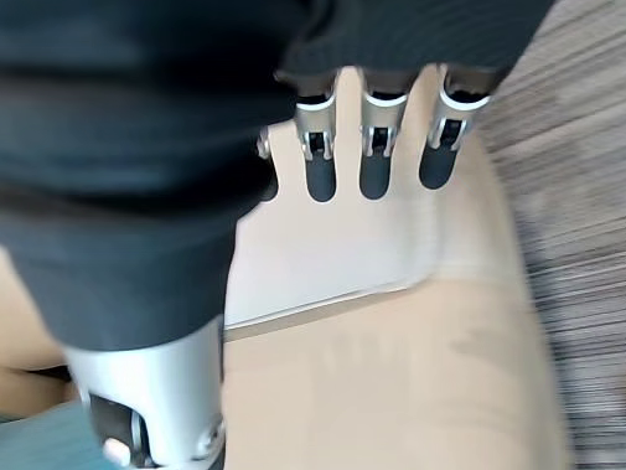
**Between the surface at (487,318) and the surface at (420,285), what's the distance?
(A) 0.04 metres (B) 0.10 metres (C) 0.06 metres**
(C) 0.06 metres

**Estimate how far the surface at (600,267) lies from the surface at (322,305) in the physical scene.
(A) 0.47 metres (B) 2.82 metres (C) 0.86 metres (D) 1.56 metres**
(A) 0.47 metres

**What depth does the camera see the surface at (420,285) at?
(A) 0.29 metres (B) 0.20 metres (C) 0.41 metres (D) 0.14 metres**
(A) 0.29 metres

